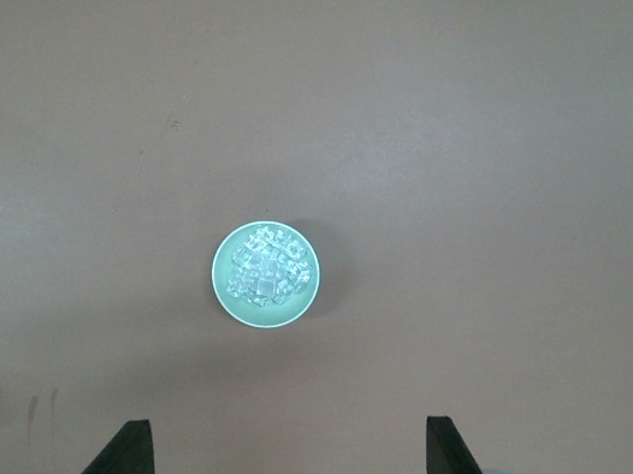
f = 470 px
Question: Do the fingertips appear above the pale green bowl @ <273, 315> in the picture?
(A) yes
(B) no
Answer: B

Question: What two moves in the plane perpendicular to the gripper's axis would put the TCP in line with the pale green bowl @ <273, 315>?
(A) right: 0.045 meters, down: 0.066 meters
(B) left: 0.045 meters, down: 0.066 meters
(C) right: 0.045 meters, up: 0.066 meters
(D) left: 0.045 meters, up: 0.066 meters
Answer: B

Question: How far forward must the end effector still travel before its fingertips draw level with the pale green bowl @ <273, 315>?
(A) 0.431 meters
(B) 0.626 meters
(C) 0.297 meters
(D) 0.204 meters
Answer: A

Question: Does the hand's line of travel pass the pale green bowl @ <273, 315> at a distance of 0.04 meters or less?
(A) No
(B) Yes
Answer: A

